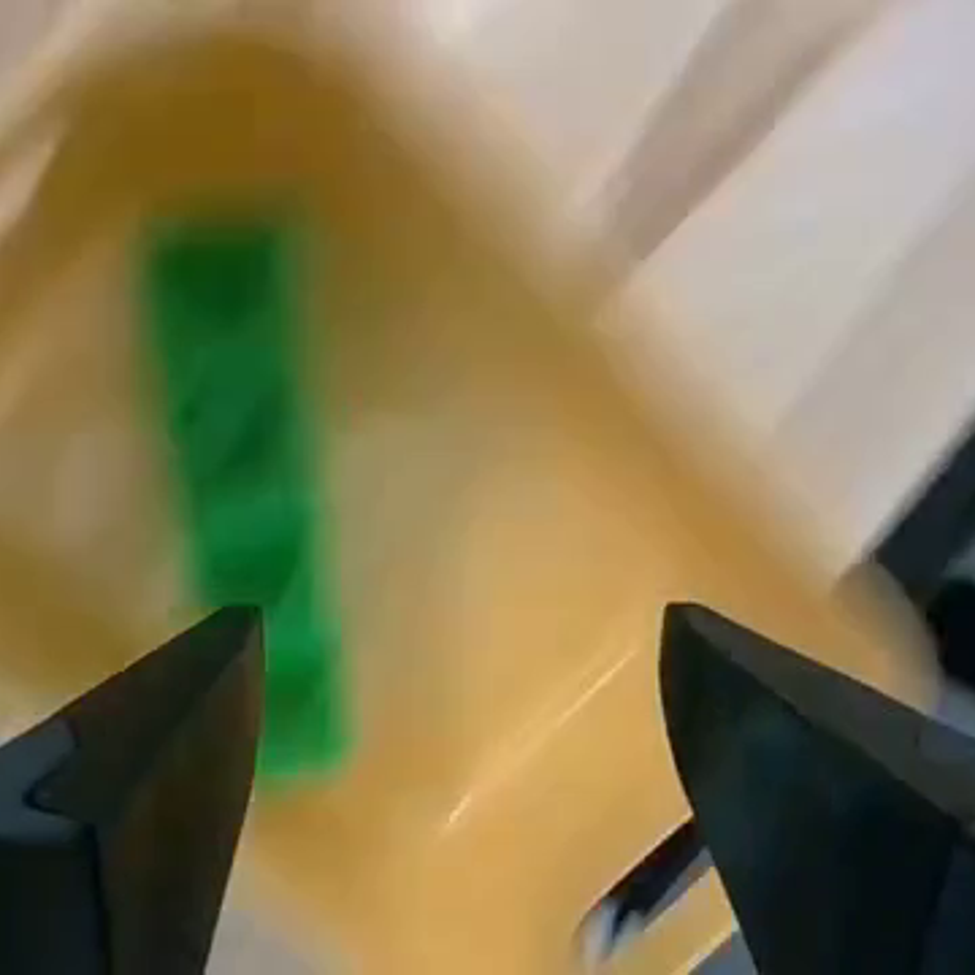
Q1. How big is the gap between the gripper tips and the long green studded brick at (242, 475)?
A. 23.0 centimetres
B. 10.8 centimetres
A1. B

